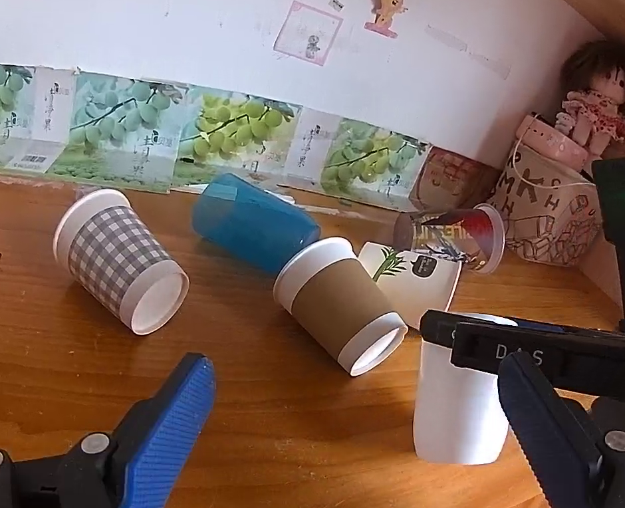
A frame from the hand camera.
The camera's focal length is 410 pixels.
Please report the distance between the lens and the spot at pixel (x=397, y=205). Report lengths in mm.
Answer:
615
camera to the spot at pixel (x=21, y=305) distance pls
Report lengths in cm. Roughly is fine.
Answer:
23
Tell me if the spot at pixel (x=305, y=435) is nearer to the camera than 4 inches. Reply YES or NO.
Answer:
NO
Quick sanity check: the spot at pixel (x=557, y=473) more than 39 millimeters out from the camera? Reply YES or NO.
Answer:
YES
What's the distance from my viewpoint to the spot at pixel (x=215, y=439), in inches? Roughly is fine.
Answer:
8
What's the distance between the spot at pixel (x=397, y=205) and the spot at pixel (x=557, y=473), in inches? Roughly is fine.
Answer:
22
